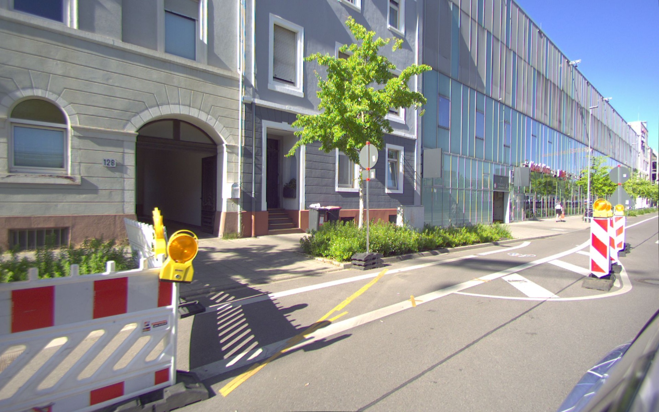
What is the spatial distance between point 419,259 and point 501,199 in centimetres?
2306

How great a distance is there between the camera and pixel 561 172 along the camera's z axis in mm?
36333

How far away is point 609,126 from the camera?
178 feet

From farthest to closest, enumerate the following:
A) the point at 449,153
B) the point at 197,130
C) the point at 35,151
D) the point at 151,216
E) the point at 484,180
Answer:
the point at 484,180
the point at 449,153
the point at 151,216
the point at 197,130
the point at 35,151

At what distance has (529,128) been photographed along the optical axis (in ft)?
98.5

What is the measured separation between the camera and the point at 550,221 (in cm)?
2815

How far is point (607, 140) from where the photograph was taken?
53468mm

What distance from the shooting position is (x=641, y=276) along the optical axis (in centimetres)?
738

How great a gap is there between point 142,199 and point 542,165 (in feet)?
109

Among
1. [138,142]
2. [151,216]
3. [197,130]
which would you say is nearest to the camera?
[138,142]

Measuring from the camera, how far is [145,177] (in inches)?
771

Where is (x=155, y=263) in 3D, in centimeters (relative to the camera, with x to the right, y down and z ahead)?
(-366, 128, 737)

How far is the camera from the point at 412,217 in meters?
11.8

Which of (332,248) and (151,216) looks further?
(151,216)

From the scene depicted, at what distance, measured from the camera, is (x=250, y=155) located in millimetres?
11647

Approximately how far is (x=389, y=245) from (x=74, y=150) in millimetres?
8377

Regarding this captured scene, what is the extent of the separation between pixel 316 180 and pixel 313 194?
1.98 ft

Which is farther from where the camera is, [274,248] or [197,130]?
[197,130]

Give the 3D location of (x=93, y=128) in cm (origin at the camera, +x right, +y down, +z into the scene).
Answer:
(-586, -180, 864)

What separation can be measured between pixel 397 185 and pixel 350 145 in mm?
8577

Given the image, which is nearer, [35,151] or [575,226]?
[35,151]

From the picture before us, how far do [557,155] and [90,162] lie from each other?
41.2 m

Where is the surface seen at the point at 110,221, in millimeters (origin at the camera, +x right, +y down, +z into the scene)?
(-5626, 486, 8931)
